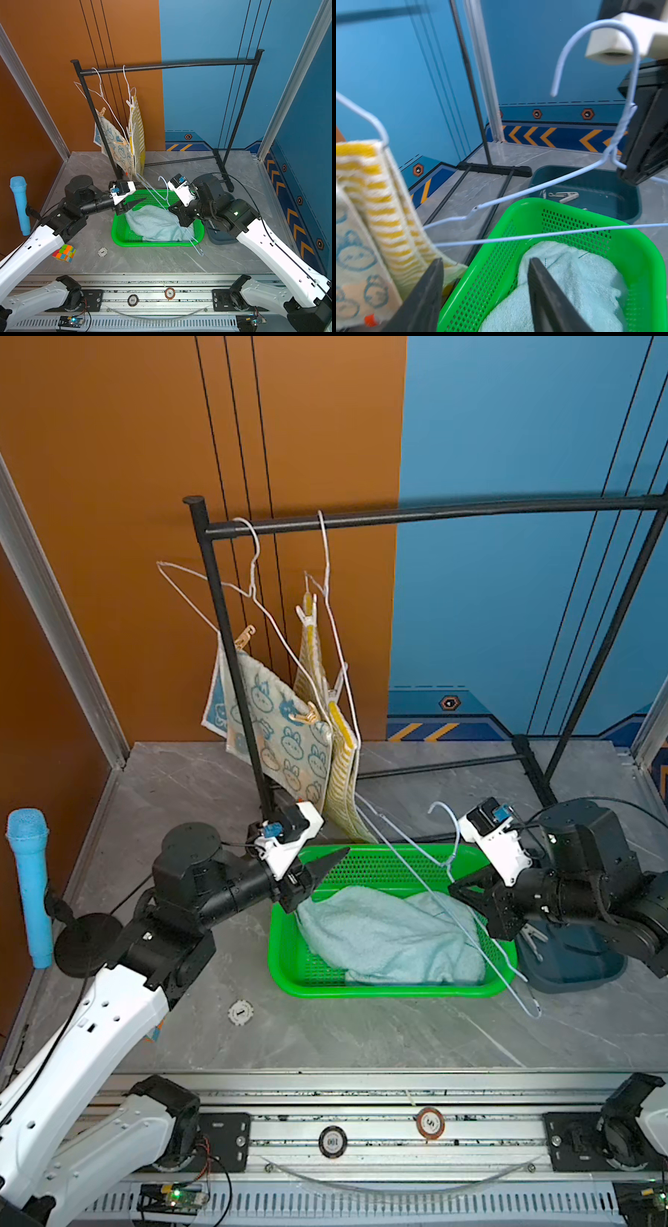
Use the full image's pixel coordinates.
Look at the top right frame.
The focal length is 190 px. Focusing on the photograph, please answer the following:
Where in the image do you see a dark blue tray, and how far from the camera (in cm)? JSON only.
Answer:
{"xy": [600, 190], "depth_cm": 55.1}

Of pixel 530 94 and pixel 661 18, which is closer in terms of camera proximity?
pixel 661 18

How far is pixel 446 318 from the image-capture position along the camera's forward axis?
0.922 feet

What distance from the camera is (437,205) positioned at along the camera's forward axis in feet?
2.07

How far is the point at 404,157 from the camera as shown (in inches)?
22.69

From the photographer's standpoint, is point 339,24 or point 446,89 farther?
point 446,89

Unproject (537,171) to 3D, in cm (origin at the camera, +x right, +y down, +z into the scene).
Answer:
(10.6, 1.5, 57.7)

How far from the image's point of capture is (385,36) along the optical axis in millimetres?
477

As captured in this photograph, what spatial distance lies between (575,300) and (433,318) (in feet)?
1.00

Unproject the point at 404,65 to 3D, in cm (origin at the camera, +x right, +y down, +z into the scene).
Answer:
(-29.6, -28.4, 53.4)

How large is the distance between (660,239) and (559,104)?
508 millimetres

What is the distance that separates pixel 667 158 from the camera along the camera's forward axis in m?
0.18

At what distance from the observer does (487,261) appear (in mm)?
358

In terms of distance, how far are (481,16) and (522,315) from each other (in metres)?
0.89

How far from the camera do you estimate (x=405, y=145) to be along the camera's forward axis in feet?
1.88

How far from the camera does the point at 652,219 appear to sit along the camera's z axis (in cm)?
46.7

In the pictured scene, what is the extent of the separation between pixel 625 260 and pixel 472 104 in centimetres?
71.3

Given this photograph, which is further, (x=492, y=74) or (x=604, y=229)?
(x=492, y=74)
